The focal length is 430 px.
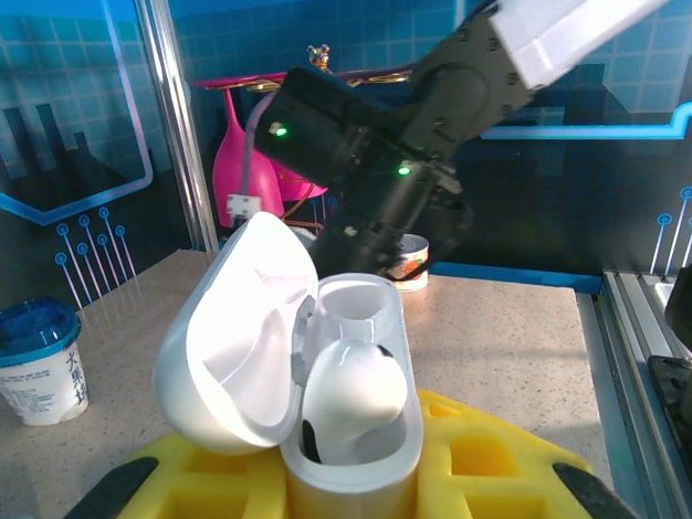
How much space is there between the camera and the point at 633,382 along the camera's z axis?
1.456ft

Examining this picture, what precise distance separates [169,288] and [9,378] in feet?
1.011

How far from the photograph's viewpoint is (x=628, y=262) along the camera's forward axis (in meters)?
0.627

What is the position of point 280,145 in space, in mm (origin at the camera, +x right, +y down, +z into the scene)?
(-43, -75, 281)

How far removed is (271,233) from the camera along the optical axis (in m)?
0.094

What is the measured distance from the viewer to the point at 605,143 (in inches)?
22.65

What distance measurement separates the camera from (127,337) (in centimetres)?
58.1

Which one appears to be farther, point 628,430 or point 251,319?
point 628,430

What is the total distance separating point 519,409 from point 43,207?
658 mm

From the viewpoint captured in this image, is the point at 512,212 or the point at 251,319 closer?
the point at 251,319

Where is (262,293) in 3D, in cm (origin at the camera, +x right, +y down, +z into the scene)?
(-1.6, 0.6, 8.0)

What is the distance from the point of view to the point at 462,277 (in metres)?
0.702

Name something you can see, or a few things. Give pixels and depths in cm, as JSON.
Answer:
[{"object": "charging case", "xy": [353, 479], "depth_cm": 5.6}, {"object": "lid", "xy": [231, 359], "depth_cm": 6.1}]

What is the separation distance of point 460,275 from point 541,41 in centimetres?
49.3

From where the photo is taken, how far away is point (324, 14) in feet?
2.093

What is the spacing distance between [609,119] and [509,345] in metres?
0.334

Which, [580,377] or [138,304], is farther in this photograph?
[138,304]

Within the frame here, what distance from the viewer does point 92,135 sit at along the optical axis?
0.657 m
